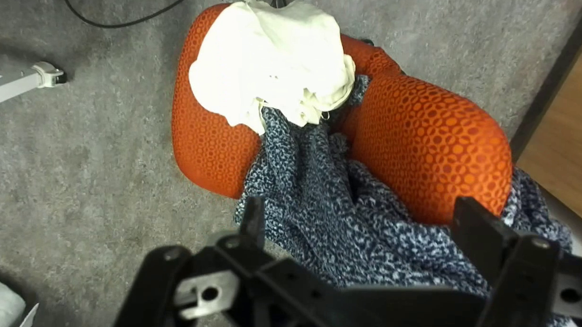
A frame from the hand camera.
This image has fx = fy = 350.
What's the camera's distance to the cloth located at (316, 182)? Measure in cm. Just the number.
67.5
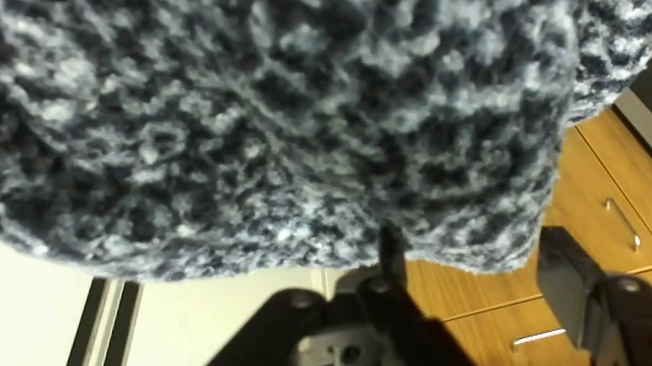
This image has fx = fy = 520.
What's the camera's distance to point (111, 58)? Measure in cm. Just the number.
12.1
